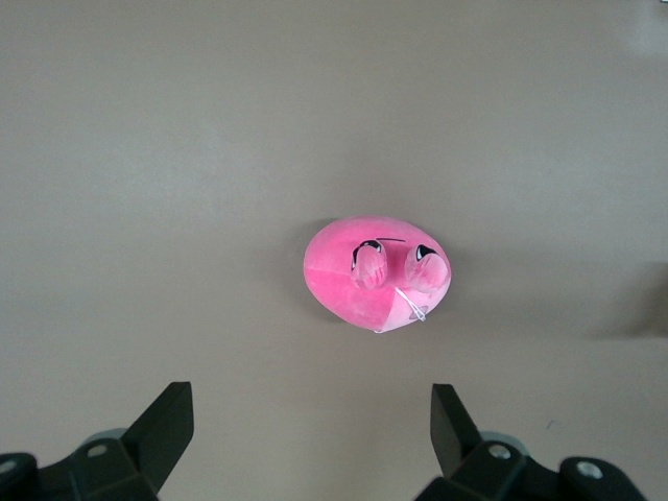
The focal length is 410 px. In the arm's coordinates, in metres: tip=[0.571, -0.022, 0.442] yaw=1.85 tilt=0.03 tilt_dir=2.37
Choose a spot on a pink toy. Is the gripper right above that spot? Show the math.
Pink toy: at (377, 270)
Going straight down, the gripper lands at: (322, 284)
Gap right in the image ~ 0.062 m
Gap up in the image ~ 0.024 m
Image right, in the arm's axes = (cos(yaw), sin(yaw)) = (cos(1.85), sin(1.85)) = (-0.276, 0.961)
Image up, in the arm's axes = (-sin(yaw), cos(yaw)) = (-0.961, -0.276)
Move = gap right * image right + gap up * image up = 0.062 * (-0.276, 0.961) + 0.024 * (-0.961, -0.276) = (-0.040, 0.053) m
Goal = tip + move = (0.571, -0.022) + (-0.040, 0.053) = (0.531, 0.031) m
Distance to move = sqrt((-0.040)**2 + 0.053**2) = 0.066 m
Lined up (within 0.02 m)? 0.066 >= 0.02, so no
